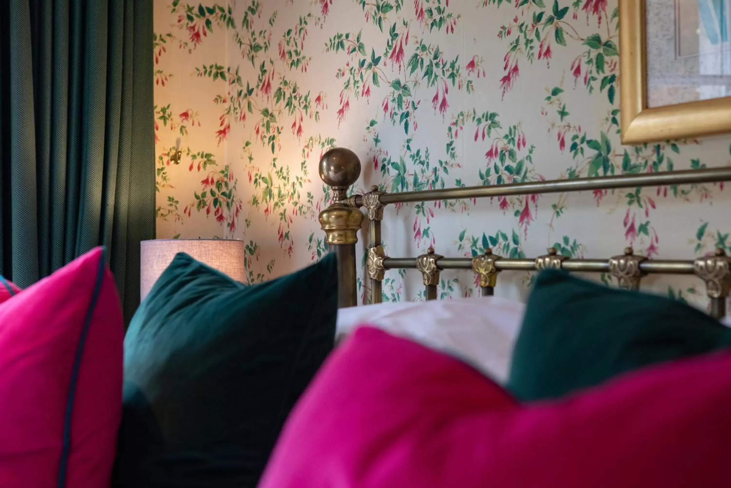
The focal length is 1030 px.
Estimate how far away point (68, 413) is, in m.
1.650
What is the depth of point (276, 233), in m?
3.058
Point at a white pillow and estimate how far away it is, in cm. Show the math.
Pixel: (447, 327)
Edge pixels: (338, 312), (516, 337)
Size in pixels = sqrt((516 - 338)^2 + (337 - 312)^2) = 180 px
Physical size ≈ 30.9 cm
Depth = focal length * physical size / size in pixels = 1030 * 30.9 / 180 = 176.8 cm
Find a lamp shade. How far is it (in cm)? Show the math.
Pixel: (197, 250)
Edge pixels: (139, 262), (243, 253)
Size in pixels = sqrt((243 - 139)^2 + (262 - 253)^2) = 104 px
Physical size ≈ 28.5 cm
Depth = focal length * physical size / size in pixels = 1030 * 28.5 / 104 = 282.3 cm
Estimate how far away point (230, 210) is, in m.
3.341
